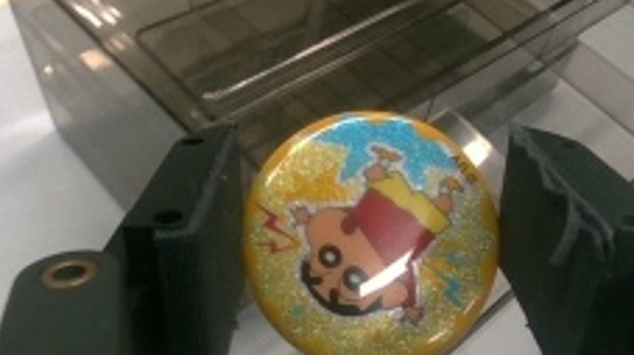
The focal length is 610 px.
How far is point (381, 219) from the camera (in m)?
0.093
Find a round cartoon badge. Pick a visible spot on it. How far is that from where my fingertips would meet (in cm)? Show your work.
Where the fingertips would meet: pixel (359, 206), depth ≈ 10.8 cm
Round cartoon badge: pixel (370, 216), depth ≈ 9.3 cm
Ahead = object depth - fingertip depth = 9.3 - 10.8 = -1.5 cm
Right of the fingertips ≈ 0.1 cm
Down from the fingertips ≈ 0.2 cm
Straight-line distance = sqrt(ahead^2 + right^2 + down^2) = sqrt((-1.5)^2 + 0.1^2 + 0.2^2) = 1.5 cm
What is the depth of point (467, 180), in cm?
9.7
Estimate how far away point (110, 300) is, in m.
0.071
